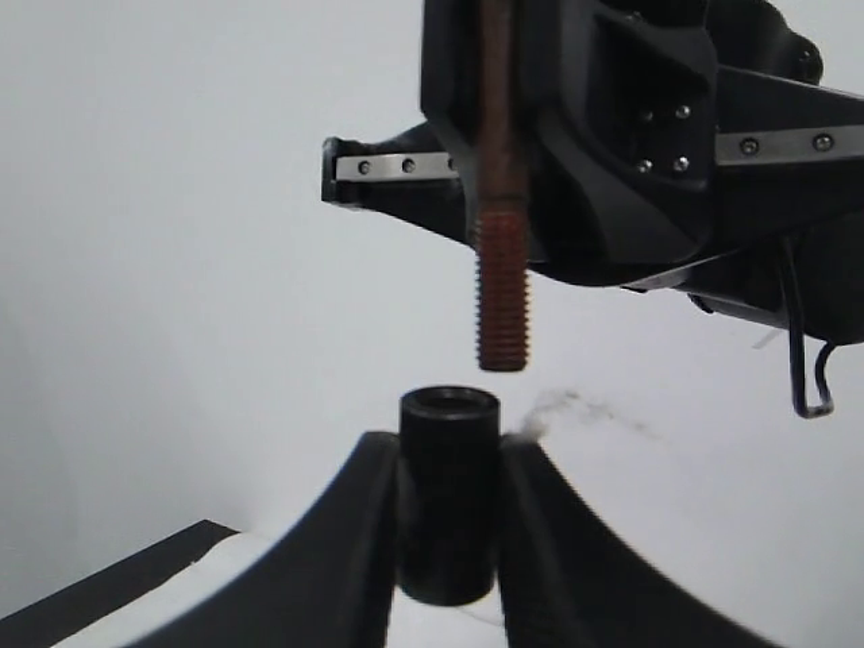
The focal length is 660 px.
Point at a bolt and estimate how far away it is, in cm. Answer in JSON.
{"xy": [500, 299], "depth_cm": 12.8}
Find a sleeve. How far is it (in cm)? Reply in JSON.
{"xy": [448, 519], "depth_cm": 10.8}
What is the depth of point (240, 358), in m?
0.782
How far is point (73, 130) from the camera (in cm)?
82.2
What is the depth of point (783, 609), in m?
0.598
